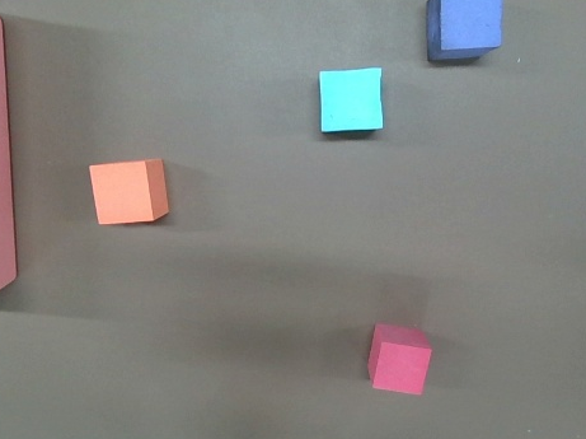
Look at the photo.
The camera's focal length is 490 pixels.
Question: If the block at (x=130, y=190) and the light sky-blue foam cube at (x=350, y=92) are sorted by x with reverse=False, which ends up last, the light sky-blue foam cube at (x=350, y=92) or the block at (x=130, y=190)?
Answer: the light sky-blue foam cube

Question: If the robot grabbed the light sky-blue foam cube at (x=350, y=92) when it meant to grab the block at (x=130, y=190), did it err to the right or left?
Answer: right

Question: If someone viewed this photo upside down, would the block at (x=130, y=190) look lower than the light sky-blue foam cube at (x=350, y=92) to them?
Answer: no

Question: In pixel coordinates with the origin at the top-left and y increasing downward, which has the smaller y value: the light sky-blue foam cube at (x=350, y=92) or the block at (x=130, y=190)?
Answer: the light sky-blue foam cube

